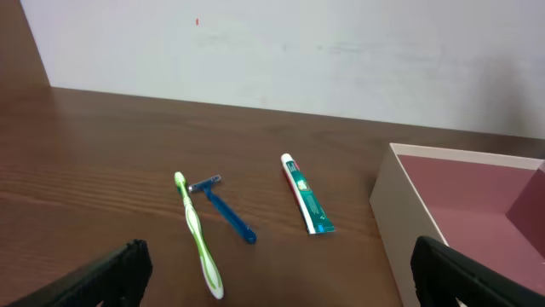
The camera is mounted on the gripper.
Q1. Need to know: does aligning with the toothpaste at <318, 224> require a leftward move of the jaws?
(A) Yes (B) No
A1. B

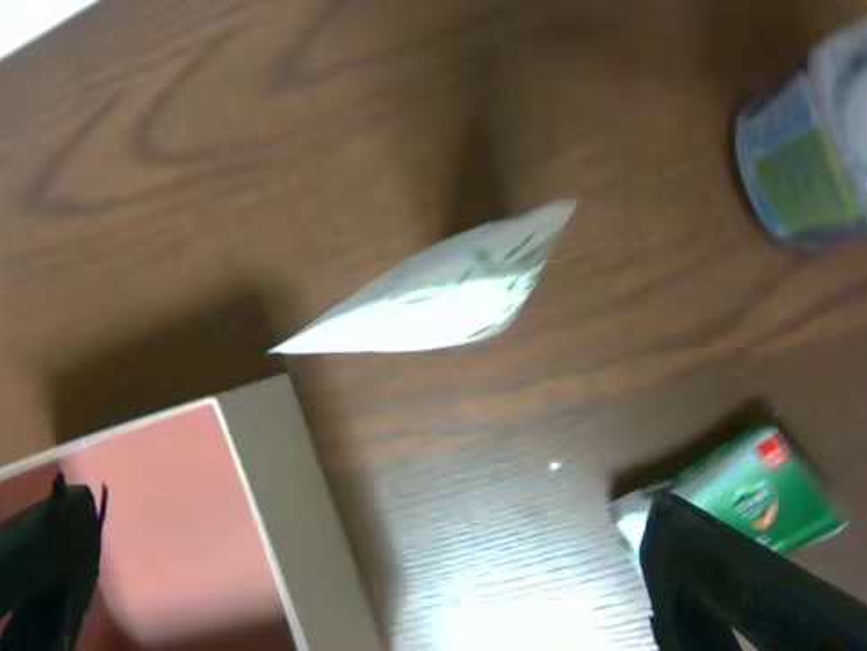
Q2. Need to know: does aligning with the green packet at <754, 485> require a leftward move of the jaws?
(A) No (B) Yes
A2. A

